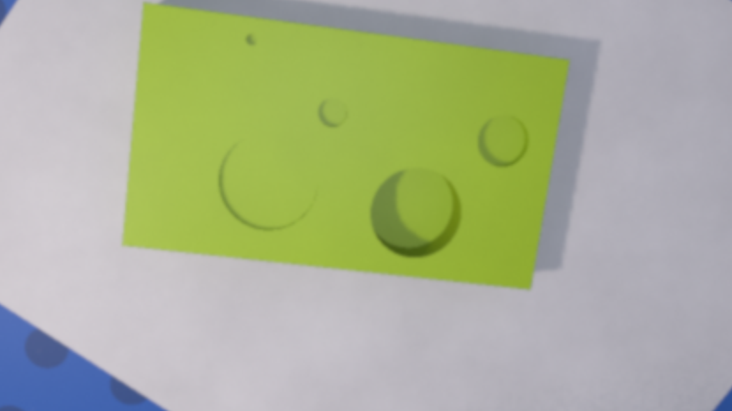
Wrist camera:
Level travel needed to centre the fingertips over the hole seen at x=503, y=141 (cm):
10
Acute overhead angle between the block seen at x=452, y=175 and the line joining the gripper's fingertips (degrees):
8
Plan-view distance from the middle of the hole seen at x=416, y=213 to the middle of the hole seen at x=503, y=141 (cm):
6
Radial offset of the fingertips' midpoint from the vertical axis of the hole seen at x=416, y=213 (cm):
6
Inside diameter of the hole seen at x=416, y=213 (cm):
5
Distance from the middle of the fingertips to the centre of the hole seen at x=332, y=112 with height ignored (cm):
3
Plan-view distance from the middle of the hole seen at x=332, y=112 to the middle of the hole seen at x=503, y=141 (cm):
9
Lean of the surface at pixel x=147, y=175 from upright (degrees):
90
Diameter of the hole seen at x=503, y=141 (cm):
3
